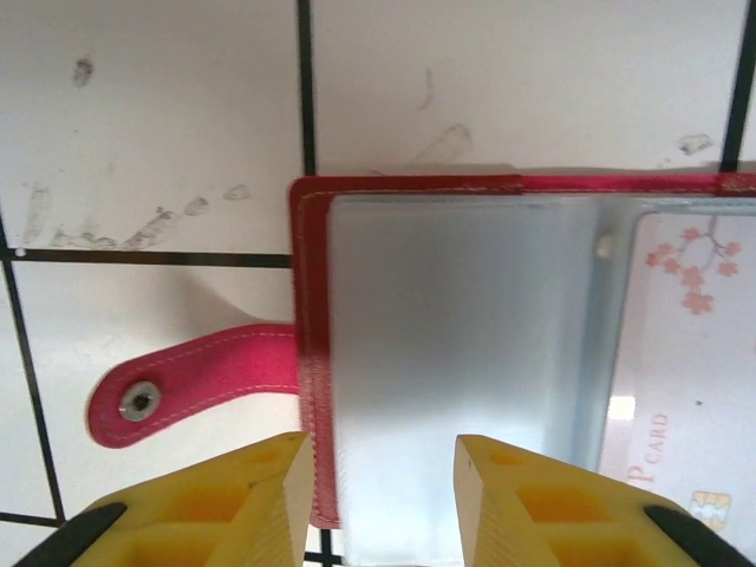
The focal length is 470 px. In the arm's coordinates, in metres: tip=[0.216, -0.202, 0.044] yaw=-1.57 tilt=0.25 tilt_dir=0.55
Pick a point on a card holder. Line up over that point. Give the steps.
Card holder: pixel (310, 295)
Going straight down, the gripper lands at: (398, 383)
Error right in the picture ≈ -0.024 m
Error up in the picture ≈ 0.023 m
Picture right, in the arm's axes = (cos(yaw), sin(yaw)) = (cos(-1.57), sin(-1.57)) = (0.001, -1.000)
Picture up, in the arm's axes = (-sin(yaw), cos(yaw)) = (1.000, 0.001)
Move = error right × picture right + error up × picture up = -0.024 × (0.001, -1.000) + 0.023 × (1.000, 0.001) = (0.023, 0.024) m
New position = tip + move = (0.216, -0.202) + (0.023, 0.024) = (0.239, -0.178) m
Length of the move = √(0.023² + 0.024²) = 0.033 m
Lined up before moving (within 0.02 m)? 0.033 ≥ 0.02, so no
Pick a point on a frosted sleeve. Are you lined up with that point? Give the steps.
Frosted sleeve: pixel (461, 343)
Going straight down, the gripper lands at: (398, 383)
Error right in the picture ≈ 0.016 m
Error up in the picture ≈ 0.013 m
Picture right, in the arm's axes = (cos(yaw), sin(yaw)) = (cos(-1.57), sin(-1.57)) = (0.001, -1.000)
Picture up, in the arm's axes = (-sin(yaw), cos(yaw)) = (1.000, 0.001)
Move = error right × picture right + error up × picture up = 0.016 × (0.001, -1.000) + 0.013 × (1.000, 0.001) = (0.013, -0.016) m
New position = tip + move = (0.216, -0.202) + (0.013, -0.016) = (0.229, -0.218) m
Length of the move = √(0.013² + (-0.016)²) = 0.021 m
Lined up (within 0.02 m)? 0.021 ≥ 0.02, so no
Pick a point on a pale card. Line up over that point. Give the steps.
Pale card: pixel (691, 378)
Going straight down, the gripper lands at: (398, 383)
Error right in the picture ≈ 0.071 m
Error up in the picture ≈ 0.008 m
Picture right, in the arm's axes = (cos(yaw), sin(yaw)) = (cos(-1.57), sin(-1.57)) = (0.001, -1.000)
Picture up, in the arm's axes = (-sin(yaw), cos(yaw)) = (1.000, 0.001)
Move = error right × picture right + error up × picture up = 0.071 × (0.001, -1.000) + 0.008 × (1.000, 0.001) = (0.008, -0.071) m
New position = tip + move = (0.216, -0.202) + (0.008, -0.071) = (0.224, -0.273) m
Length of the move = √(0.008² + (-0.071)²) = 0.071 m
Lined up before moving (within 0.02 m)? 0.071 ≥ 0.02, so no
